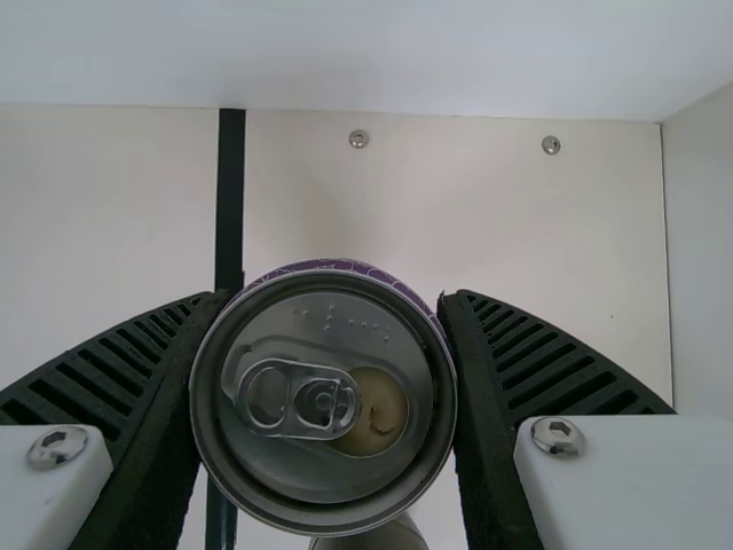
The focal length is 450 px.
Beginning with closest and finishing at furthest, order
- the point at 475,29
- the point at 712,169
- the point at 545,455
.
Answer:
1. the point at 545,455
2. the point at 475,29
3. the point at 712,169

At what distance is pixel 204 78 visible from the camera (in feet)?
0.892

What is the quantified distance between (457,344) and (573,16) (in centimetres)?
19.8

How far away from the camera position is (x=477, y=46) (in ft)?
0.778

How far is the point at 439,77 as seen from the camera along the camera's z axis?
269mm

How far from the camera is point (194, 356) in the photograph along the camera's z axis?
93 mm

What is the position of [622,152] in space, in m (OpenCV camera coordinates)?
(0.185, -0.088, 0.324)

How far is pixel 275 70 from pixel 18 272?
215 millimetres

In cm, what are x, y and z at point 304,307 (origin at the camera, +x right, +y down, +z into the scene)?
(-1.3, 0.7, 9.2)

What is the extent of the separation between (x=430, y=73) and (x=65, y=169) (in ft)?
0.817

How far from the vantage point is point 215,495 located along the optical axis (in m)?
0.290

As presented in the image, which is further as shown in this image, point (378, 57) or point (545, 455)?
point (378, 57)

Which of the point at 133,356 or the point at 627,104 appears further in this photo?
the point at 627,104

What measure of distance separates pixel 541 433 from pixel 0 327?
0.350 meters

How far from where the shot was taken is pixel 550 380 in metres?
0.082

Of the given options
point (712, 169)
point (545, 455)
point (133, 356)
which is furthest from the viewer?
point (712, 169)

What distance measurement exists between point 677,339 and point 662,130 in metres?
0.153

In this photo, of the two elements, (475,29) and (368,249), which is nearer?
(475,29)

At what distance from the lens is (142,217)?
302 millimetres

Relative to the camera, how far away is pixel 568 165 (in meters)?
0.321

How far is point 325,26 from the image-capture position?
0.223 meters

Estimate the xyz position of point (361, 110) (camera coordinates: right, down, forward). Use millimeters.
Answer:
(-4, -114, 314)

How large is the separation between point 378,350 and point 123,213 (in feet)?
0.899
